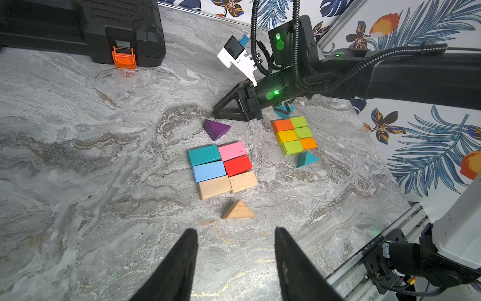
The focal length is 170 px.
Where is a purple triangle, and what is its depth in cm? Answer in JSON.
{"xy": [216, 129], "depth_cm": 36.3}
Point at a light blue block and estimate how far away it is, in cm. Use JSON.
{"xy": [206, 171], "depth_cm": 31.5}
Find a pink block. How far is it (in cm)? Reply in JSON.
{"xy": [233, 151], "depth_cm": 35.6}
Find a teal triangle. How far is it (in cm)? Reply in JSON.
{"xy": [308, 158], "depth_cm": 42.1}
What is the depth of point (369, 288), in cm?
37.1
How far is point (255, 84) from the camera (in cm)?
32.9
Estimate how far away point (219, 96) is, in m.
0.417
